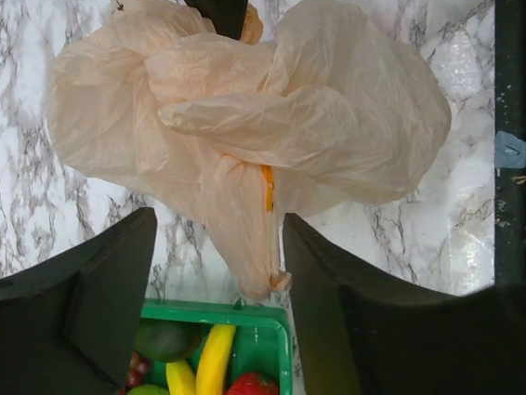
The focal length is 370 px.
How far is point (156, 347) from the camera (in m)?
0.381
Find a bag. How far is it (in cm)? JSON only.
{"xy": [242, 134], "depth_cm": 12.8}
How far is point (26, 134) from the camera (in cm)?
51.1
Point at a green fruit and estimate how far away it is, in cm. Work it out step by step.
Position in the image: (165, 341)
Endpoints: (166, 362), (171, 320)
Size in pixels = √((171 − 166)² + (362 − 320)²) = 42 px
Real size ≈ 4.4 cm
Distance from the camera = focal length × real size ÷ size in pixels = 370 × 4.4 ÷ 42 = 38.8 cm
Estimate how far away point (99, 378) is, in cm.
9.0
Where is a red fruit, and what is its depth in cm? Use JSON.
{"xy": [252, 381], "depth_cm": 37.2}
